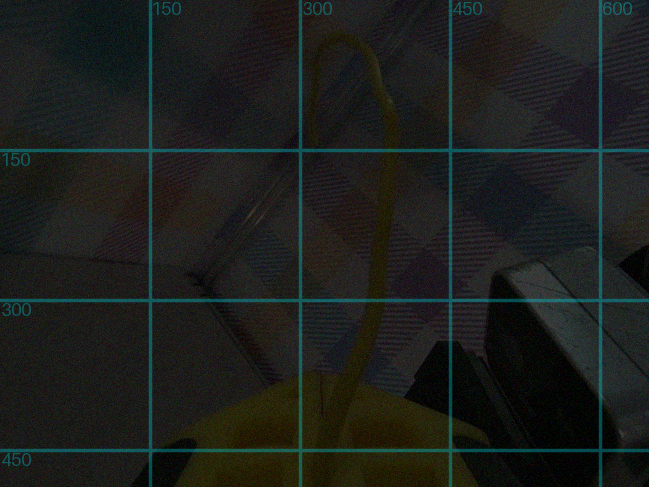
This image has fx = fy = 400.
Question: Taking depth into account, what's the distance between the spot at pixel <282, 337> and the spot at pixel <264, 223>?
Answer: Approximately 22.9 cm.

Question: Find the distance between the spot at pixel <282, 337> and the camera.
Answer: About 75.5 cm.

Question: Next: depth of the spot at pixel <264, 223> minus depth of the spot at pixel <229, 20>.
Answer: Roughly 29.4 cm.

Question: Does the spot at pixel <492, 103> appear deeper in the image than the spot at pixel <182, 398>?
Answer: yep

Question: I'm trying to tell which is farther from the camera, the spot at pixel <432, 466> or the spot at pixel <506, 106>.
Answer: It's the spot at pixel <506, 106>.

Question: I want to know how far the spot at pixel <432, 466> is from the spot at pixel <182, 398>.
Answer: 52.5 cm or so.

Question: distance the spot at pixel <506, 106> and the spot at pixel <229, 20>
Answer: approx 43.3 cm

